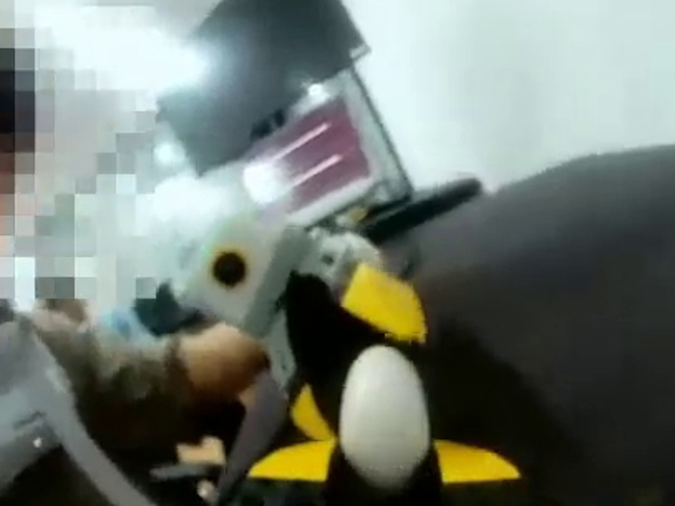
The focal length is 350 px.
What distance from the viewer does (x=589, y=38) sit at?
0.442 metres

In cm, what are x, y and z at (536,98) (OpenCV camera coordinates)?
(47.7, -40.1, 71.3)

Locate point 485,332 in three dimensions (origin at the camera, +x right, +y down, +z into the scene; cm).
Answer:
(8.4, 4.5, 18.4)

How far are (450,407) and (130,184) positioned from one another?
2.936m

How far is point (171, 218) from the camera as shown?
2.505 m

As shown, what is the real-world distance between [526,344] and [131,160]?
297.7 cm

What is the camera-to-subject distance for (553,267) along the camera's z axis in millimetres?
213

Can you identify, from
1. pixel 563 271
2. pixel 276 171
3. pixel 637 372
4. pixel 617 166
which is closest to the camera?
pixel 637 372

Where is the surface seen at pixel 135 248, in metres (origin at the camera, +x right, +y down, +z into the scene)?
(-1.620, -0.071, 2.469)

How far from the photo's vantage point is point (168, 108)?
0.948 metres

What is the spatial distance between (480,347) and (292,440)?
0.380 ft

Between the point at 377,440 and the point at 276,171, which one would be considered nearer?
the point at 377,440

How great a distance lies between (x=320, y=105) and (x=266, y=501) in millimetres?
828

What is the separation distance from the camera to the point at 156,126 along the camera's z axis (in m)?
2.412

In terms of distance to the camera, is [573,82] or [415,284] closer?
[415,284]

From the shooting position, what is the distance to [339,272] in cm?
18.3

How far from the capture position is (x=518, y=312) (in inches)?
7.21

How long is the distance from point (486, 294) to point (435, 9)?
1.051m

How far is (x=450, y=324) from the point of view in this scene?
0.713ft

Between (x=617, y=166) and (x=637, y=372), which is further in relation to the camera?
(x=617, y=166)

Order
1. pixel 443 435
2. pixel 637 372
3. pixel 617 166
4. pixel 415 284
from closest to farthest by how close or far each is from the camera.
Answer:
pixel 637 372 < pixel 443 435 < pixel 415 284 < pixel 617 166

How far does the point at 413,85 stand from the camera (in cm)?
139.4

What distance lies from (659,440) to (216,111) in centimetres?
102.1
